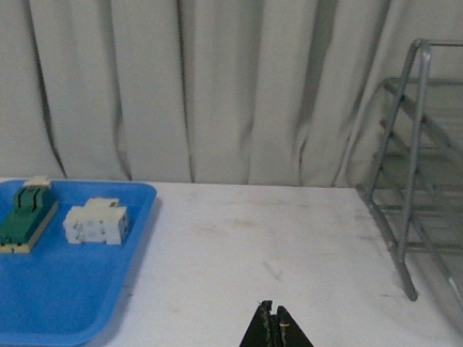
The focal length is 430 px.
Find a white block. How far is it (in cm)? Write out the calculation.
Position in the image: (96, 223)
Endpoints: (64, 221), (128, 221)
Apparent size = 128 - 64 = 64 px
Real size ≈ 8.4 cm
Distance = focal length * real size / apparent size = 430 * 8.4 / 64 = 56.4 cm
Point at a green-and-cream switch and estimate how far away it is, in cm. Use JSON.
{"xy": [27, 221], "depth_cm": 57.2}
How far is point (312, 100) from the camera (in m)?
0.632
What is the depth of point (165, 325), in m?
0.452
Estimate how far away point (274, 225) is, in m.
0.622
